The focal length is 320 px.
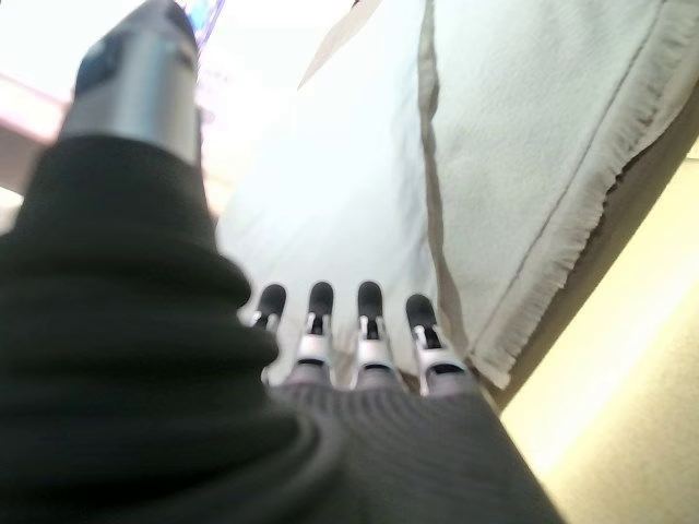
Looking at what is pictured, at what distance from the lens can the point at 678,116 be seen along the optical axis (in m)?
0.465

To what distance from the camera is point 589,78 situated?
0.481m

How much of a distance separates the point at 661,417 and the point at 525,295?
294 mm

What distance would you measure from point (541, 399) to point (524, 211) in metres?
0.363

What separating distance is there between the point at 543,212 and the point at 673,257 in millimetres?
303

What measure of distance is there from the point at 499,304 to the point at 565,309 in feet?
0.482

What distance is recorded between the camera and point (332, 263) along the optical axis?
62.9 cm

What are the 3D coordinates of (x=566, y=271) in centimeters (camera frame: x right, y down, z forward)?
(38.3, 0.6, 50.2)

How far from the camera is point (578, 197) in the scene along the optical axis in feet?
1.566

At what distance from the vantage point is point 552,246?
0.492 m

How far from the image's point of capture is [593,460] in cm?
54.9

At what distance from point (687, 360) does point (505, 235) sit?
1.161 feet

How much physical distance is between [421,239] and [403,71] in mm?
358

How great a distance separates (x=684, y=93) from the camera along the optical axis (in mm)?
449

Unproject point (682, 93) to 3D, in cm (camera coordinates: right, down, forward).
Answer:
(53.0, -25.5, 44.9)

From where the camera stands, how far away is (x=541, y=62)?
1.672ft

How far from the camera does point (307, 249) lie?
71.8 cm

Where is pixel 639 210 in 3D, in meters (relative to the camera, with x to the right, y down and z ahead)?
(0.522, -0.094, 0.520)
